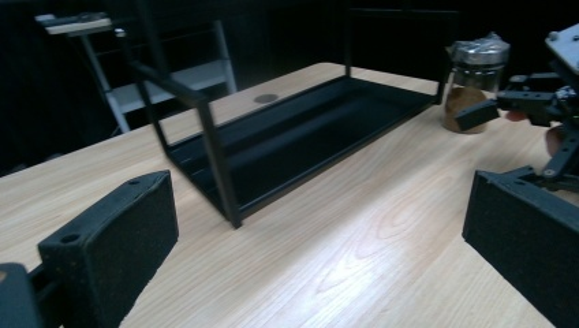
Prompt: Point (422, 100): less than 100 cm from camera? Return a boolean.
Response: true

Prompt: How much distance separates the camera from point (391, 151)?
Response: About 33.1 cm.

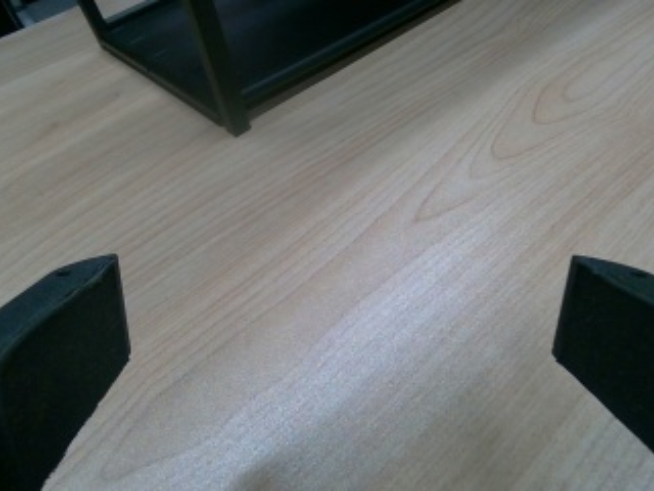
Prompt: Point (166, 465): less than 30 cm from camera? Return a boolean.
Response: true

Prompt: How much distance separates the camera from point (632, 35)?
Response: About 22.9 cm.

